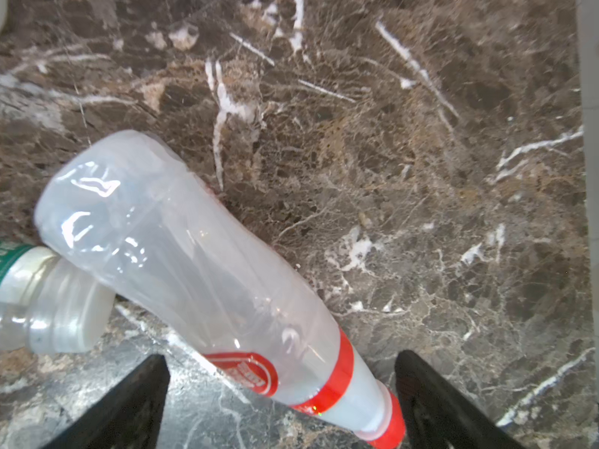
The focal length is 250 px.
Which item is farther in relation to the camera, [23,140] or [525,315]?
[525,315]

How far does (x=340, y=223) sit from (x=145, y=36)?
153mm

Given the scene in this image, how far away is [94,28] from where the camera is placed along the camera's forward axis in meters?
0.127

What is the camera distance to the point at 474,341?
0.197 m

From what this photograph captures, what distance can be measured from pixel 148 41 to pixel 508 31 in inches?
9.91

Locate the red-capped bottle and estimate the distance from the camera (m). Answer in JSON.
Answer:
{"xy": [195, 272], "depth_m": 0.098}

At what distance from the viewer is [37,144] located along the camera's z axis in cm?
12.1

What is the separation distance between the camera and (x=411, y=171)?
0.180 meters

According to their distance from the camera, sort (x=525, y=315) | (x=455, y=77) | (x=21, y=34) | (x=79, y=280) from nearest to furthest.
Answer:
(x=79, y=280) → (x=21, y=34) → (x=455, y=77) → (x=525, y=315)

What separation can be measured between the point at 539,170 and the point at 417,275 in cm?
13.0

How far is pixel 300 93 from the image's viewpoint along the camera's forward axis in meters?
0.158

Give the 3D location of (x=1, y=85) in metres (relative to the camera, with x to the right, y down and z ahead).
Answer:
(-0.152, -0.066, 0.116)

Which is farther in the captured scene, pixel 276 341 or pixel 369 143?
pixel 369 143

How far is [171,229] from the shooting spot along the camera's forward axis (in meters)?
0.093

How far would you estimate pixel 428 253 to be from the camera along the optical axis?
0.185 meters

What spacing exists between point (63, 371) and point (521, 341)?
0.310 m

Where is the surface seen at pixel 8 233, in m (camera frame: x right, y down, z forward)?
(-0.151, 0.004, 0.119)

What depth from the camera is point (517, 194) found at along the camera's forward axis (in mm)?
204
